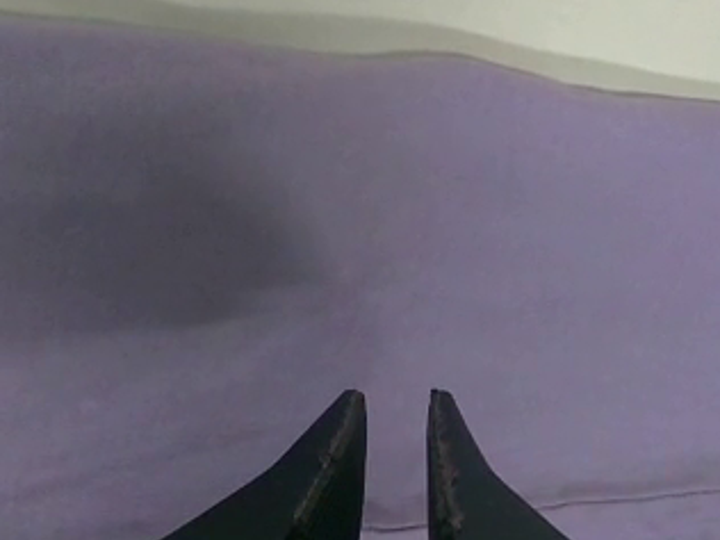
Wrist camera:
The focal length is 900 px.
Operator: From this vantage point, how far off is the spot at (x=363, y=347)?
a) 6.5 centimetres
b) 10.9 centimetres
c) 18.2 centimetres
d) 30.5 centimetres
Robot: c
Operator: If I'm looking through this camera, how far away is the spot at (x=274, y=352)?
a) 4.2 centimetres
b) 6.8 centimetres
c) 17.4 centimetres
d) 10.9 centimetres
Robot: c
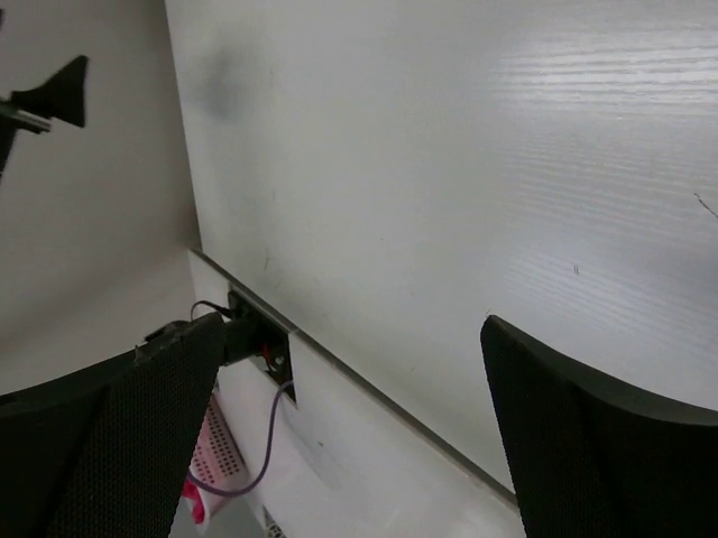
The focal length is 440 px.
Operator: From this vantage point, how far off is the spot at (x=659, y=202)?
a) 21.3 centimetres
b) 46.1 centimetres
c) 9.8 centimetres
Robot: a
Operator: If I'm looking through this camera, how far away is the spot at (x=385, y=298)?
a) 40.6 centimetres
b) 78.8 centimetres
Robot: a
